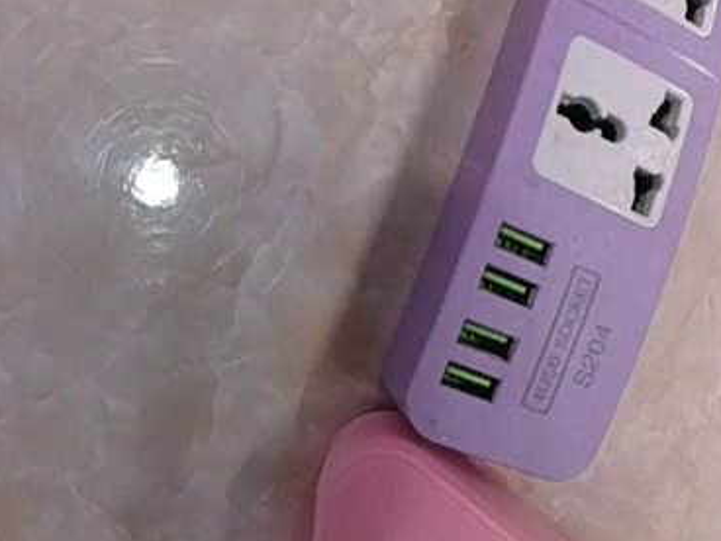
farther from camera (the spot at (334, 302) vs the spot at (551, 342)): spot at (334, 302)
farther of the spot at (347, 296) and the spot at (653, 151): spot at (347, 296)
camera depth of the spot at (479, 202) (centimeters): 14.6
